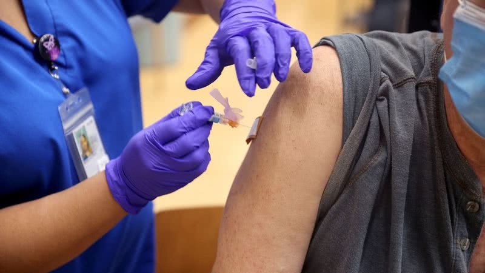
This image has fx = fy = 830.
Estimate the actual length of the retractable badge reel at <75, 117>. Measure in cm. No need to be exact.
about 20 centimetres

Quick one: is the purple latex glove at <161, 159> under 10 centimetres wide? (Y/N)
Y

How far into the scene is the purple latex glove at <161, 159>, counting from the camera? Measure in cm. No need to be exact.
about 102 centimetres

